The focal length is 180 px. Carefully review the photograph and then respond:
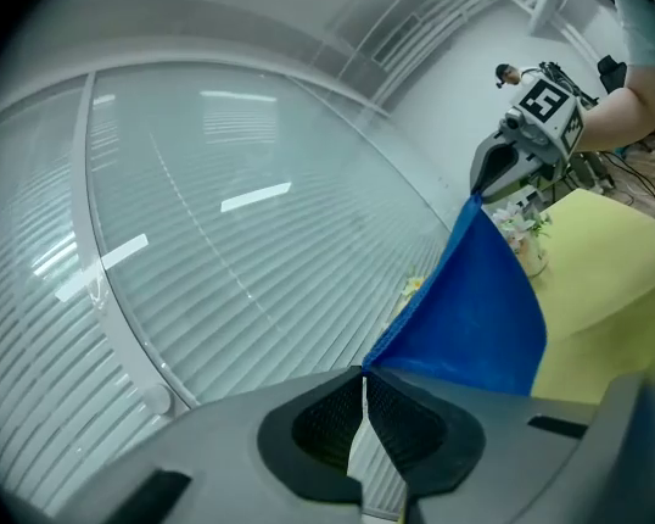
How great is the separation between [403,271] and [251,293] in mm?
371

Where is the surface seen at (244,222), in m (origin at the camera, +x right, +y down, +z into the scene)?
(-0.141, -0.067, 0.304)

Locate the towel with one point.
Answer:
(480, 311)

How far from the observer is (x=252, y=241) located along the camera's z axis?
0.294 m

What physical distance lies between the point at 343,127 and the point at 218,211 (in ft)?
2.821

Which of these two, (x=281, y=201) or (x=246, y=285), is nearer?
(x=246, y=285)

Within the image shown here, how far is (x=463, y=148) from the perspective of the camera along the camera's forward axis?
6.424 ft

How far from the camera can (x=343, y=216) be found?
0.444 metres

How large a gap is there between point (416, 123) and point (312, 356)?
3.262 m

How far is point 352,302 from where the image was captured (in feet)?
1.078

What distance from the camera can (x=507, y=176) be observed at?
163mm

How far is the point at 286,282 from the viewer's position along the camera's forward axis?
28.8 centimetres

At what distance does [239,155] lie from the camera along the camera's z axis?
0.376 metres

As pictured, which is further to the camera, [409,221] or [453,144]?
[453,144]

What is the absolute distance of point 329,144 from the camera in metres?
0.631

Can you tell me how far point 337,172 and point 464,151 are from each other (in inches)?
105.47

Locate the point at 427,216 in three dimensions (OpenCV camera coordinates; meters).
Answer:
(0.464, -0.223, 0.774)

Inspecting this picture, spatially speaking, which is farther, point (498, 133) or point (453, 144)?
point (453, 144)
